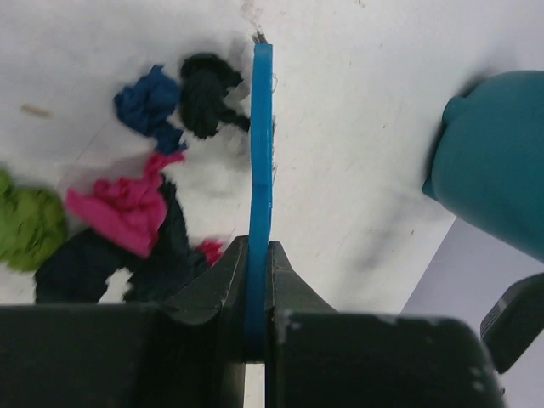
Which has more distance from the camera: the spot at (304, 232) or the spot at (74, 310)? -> spot at (304, 232)
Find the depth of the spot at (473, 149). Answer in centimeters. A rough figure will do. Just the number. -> 39
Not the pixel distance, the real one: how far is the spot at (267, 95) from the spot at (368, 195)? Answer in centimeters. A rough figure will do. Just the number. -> 28
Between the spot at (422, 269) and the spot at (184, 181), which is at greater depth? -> spot at (422, 269)
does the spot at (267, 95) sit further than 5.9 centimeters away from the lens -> yes
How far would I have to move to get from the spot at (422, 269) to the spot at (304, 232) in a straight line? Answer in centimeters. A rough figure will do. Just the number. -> 45
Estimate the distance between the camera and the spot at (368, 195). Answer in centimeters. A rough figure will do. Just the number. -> 39
